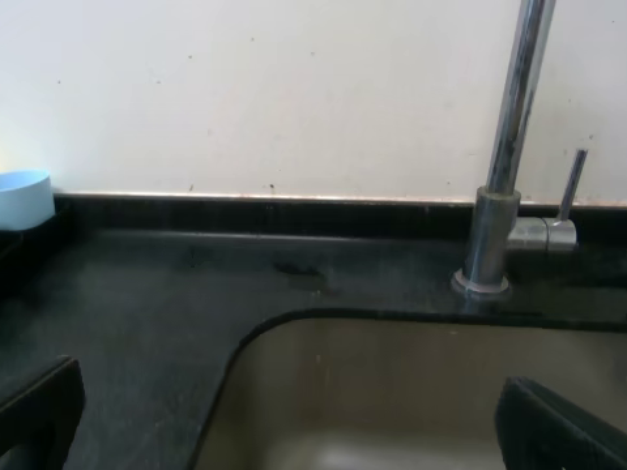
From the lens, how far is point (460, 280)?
0.428m

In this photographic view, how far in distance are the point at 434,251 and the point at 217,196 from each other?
26.3 cm

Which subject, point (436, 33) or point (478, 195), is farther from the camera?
point (436, 33)

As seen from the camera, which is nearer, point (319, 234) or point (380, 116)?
point (380, 116)

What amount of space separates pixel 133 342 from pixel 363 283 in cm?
22.3

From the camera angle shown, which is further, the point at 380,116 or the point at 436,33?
the point at 380,116

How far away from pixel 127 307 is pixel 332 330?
0.645 ft

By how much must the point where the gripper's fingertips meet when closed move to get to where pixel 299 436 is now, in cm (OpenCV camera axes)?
(-0.4, 9.7, 18.1)

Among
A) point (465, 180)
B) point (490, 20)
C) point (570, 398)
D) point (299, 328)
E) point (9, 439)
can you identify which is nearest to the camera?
point (9, 439)

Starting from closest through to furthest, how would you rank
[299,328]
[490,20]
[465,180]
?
1. [299,328]
2. [490,20]
3. [465,180]

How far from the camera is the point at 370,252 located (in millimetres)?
492

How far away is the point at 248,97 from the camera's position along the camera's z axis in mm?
470

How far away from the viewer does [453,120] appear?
468 mm

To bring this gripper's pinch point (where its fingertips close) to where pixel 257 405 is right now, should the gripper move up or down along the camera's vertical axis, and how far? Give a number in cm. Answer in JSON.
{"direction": "down", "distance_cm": 8.5}

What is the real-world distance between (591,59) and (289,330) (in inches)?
15.61

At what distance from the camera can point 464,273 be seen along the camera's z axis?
431 millimetres

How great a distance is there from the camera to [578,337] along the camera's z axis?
37.0cm

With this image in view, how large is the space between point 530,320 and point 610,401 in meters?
0.087

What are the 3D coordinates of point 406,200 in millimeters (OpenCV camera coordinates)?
(108, -40, 506)

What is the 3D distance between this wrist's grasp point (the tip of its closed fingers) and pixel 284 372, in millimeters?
242

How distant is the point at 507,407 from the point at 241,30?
1.448 feet

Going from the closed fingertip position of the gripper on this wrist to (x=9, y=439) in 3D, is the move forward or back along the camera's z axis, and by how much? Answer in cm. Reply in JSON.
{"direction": "back", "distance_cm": 2.9}

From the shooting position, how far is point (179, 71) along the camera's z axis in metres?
0.462

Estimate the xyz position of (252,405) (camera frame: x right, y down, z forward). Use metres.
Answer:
(-0.043, 0.121, 0.299)

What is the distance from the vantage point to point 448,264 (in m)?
0.468

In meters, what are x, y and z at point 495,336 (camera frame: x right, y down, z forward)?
(0.154, 0.086, 0.370)

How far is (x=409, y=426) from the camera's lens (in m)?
0.288
